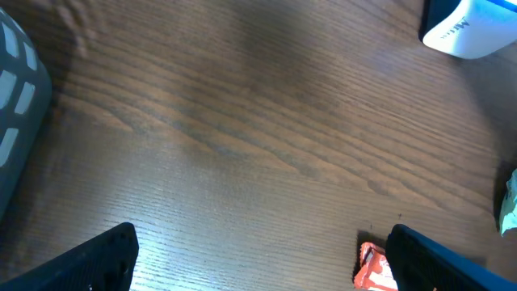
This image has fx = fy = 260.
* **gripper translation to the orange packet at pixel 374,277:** 115 mm to the right; 164 mm down; 108 mm forward.
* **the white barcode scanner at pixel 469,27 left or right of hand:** Right.
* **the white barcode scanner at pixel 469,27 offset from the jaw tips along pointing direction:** 230 mm.
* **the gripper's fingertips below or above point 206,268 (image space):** Above.
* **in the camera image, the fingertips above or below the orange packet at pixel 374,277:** Above.
